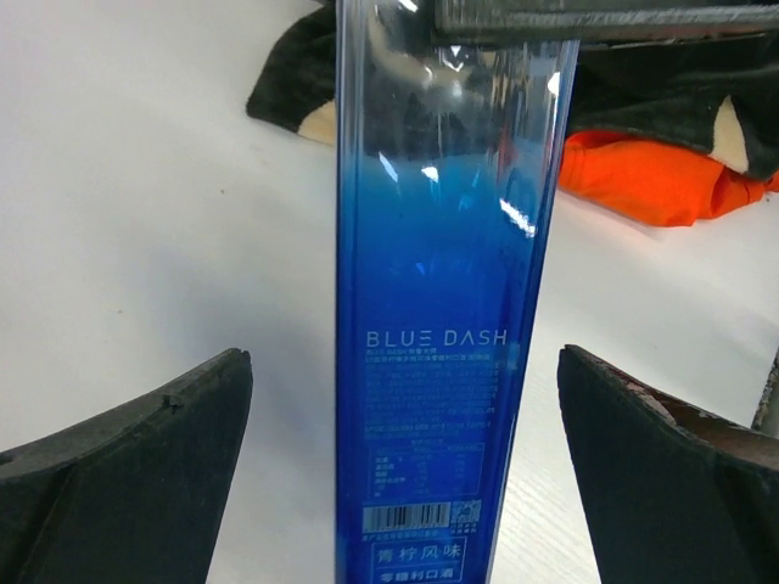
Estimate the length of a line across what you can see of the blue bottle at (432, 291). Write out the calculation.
Actual span ~ 5.3 cm
Endpoints: (337, 291), (537, 292)
Span in the image = sqrt((537 - 337)**2 + (292 - 291)**2) = 200 px
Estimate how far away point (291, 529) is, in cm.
29.1
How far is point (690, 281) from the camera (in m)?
0.403
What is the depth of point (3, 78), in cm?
35.7
